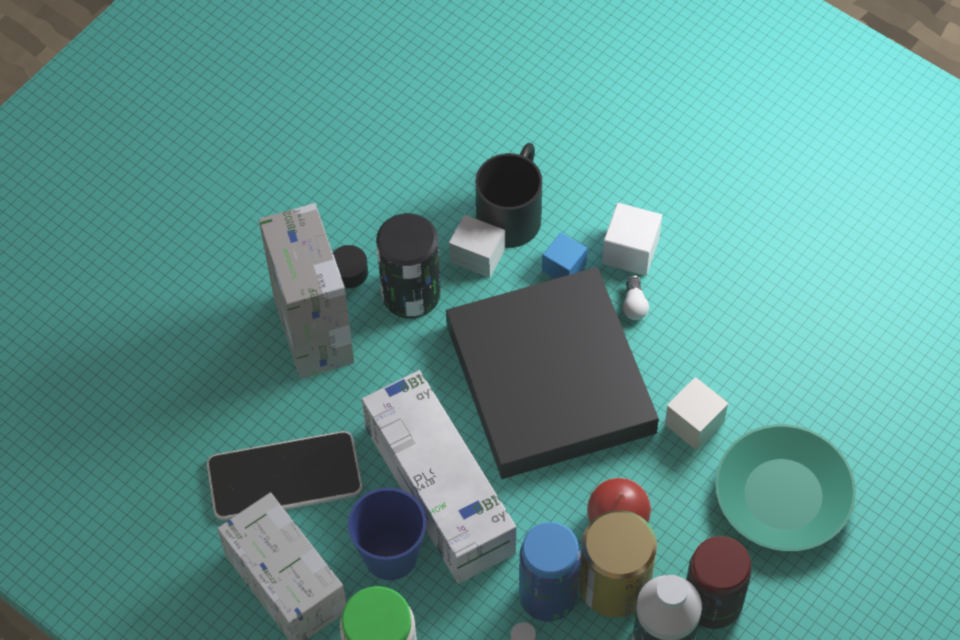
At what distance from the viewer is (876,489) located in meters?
2.22

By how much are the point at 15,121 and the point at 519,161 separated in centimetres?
60.4

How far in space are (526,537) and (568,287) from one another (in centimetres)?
35.2

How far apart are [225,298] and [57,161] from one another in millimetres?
277

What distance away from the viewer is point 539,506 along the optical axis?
2.21 meters

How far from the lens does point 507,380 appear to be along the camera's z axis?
2.25 m

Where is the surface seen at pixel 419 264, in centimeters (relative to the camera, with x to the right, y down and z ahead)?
(-6.4, -5.9, 222.8)

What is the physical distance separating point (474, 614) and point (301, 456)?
10.05 inches

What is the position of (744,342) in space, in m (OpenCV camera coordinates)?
(0.291, 0.025, 2.309)

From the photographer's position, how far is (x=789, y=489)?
2217mm

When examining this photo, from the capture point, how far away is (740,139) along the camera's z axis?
2441 mm

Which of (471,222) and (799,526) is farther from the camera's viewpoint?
(471,222)

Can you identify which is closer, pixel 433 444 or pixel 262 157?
pixel 433 444

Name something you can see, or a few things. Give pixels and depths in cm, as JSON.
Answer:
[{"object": "block", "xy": [564, 257], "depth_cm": 232.3}, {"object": "can", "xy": [616, 562], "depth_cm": 206.4}]

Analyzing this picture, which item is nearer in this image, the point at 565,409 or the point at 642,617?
the point at 642,617

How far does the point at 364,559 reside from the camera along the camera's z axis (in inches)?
84.01

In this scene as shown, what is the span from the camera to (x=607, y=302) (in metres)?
2.29

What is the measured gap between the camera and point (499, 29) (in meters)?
2.52
